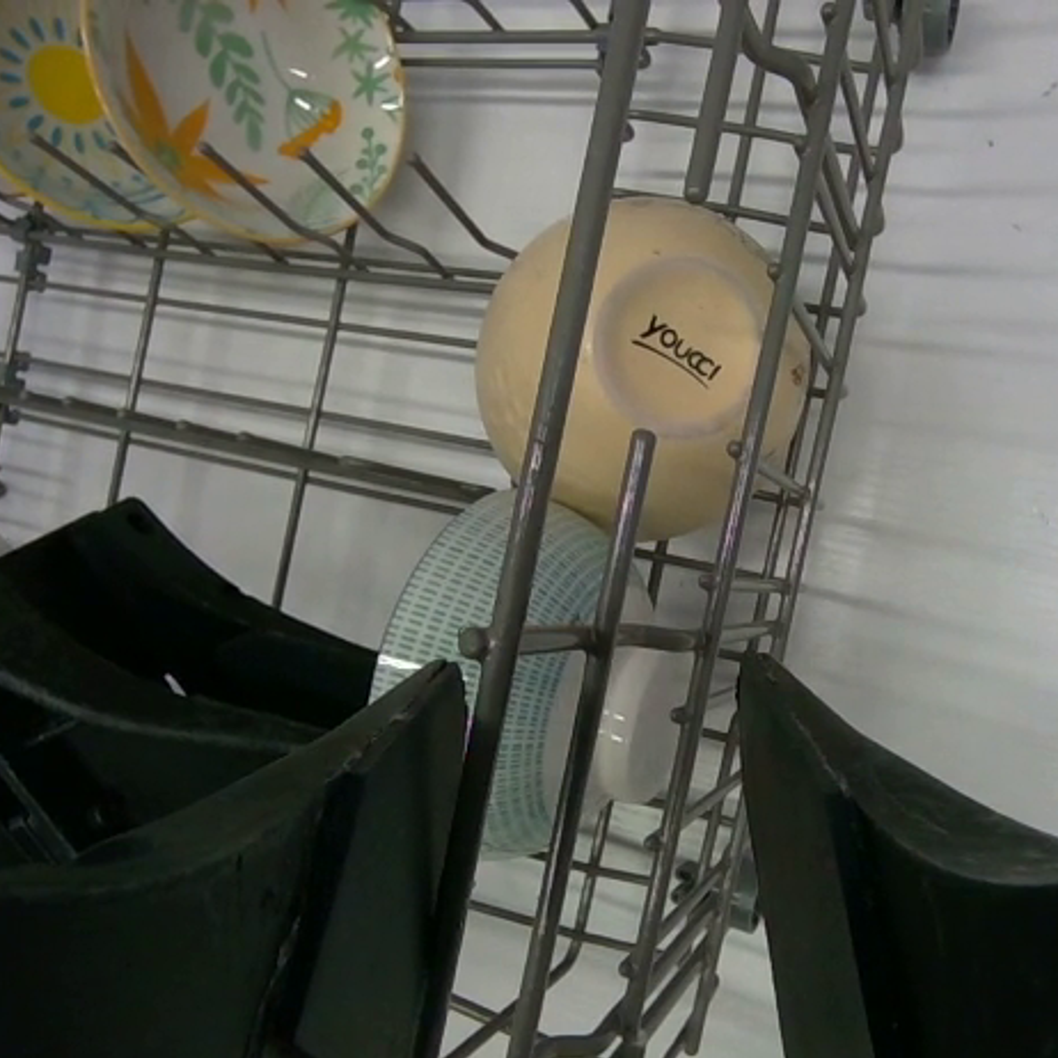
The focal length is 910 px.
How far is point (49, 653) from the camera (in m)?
0.209
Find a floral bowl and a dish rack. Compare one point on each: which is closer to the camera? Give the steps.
Floral bowl: pixel (246, 81), depth ~ 36.7 cm
Dish rack: pixel (692, 880), depth ~ 32.5 cm
Comparison: 32.5 < 36.7
Closer to the camera: dish rack
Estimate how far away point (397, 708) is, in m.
0.115
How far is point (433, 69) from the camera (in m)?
0.402
